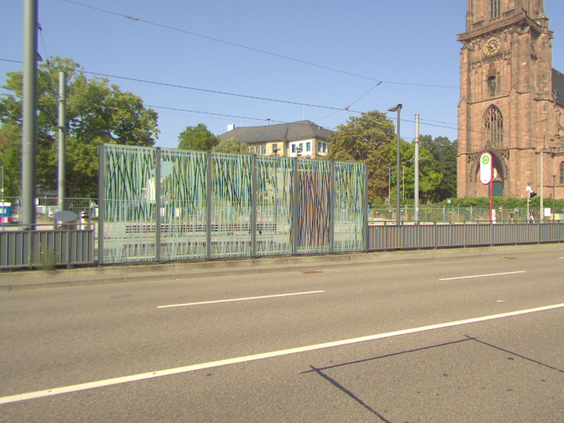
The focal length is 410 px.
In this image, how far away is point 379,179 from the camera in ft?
222

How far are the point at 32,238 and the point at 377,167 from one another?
206ft

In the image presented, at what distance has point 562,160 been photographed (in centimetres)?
6843

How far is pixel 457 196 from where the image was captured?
202ft

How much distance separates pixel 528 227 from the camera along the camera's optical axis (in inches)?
620

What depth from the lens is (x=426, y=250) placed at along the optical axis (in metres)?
13.4

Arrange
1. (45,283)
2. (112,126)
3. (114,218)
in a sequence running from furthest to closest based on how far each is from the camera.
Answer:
(112,126), (114,218), (45,283)

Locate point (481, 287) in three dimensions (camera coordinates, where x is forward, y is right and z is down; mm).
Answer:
(7511, 3781, 1383)

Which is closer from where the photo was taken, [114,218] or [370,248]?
[114,218]

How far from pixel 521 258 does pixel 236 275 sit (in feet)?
29.2

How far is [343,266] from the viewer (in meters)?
11.1

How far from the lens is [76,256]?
9.48 m

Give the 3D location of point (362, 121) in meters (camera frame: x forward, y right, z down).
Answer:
(71.66, 14.38, -15.38)

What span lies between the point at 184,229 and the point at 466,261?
8.01m

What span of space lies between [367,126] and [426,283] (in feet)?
221

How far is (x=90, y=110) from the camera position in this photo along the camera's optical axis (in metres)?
67.0

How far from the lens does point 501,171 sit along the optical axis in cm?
6635

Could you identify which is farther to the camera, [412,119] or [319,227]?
[412,119]

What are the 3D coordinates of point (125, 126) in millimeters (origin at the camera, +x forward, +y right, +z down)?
(64191, -23316, -12184)

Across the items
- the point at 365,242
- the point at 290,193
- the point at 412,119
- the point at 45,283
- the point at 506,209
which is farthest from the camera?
the point at 506,209

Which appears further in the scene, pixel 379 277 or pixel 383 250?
pixel 383 250

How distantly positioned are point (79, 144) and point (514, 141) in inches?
2534

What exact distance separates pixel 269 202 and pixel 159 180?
113 inches
